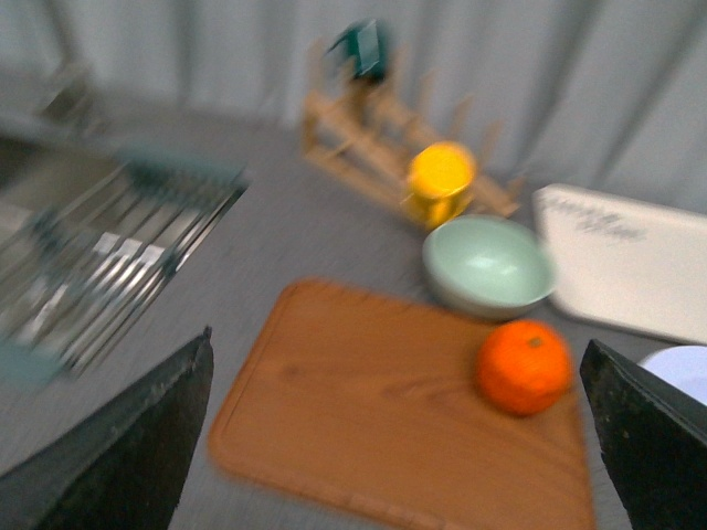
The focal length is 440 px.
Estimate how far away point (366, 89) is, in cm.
65.6
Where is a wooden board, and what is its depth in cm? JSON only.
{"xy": [355, 413], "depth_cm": 38.4}
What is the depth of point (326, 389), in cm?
39.9
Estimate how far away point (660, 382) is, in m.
0.083
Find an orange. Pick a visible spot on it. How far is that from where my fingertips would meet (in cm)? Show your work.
Where the fingertips would meet: at (397, 352), depth ≈ 10.2 cm
Orange: at (524, 361), depth ≈ 35.7 cm
Ahead = object depth - fingertip depth = 35.7 - 10.2 = 25.5 cm
Right of the fingertips ≈ 12.9 cm
Down from the fingertips ≈ 5.4 cm
Straight-line distance = √(ahead² + right² + down²) = √(25.5² + 12.9² + 5.4²) = 29.1 cm
